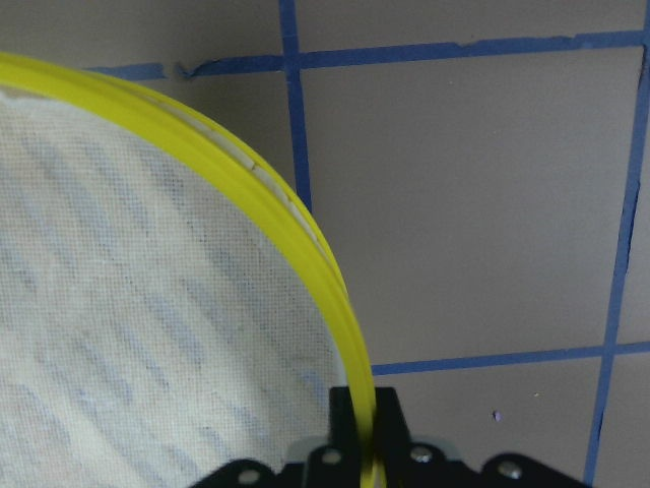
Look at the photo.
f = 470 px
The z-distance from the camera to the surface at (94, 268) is 18.8 cm.
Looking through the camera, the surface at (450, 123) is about 32.0 cm away.
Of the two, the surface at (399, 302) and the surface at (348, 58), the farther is the surface at (399, 302).
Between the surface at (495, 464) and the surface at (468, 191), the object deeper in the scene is the surface at (468, 191).
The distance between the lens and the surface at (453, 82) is 31.2 cm.
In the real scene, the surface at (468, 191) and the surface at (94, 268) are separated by 24.7 cm, point to point.
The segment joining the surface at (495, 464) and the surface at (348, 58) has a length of 26.3 cm.
